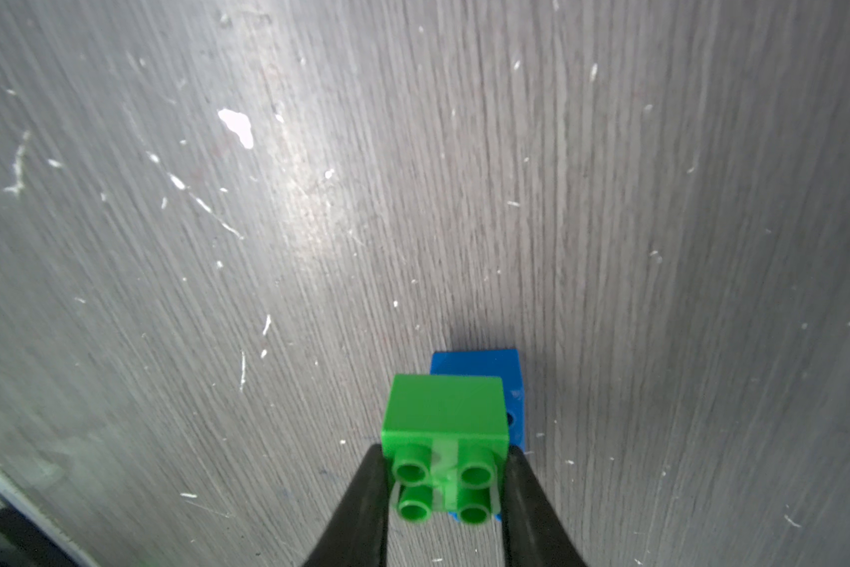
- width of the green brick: 32mm
